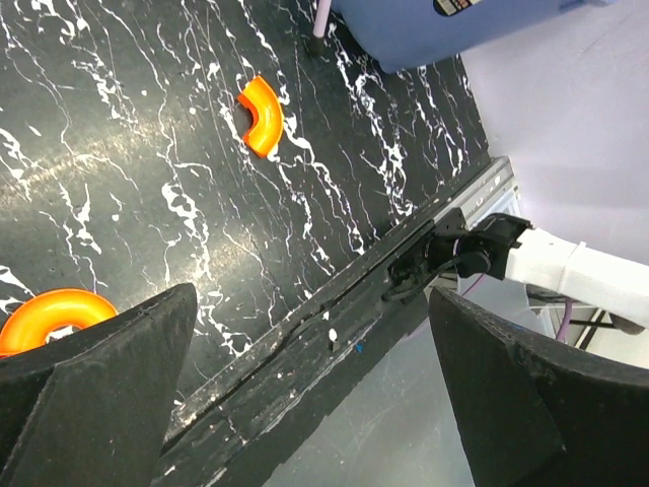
distance from camera to point (336,135)? Give it in centimeters.
=> Roughly 52.8 centimeters.
Seen from the camera, which is farther off, point (366,61) or point (534,95)?
=> Point (534,95).
Which is closest to the camera between point (373,315) and point (50,436)?
=> Point (50,436).
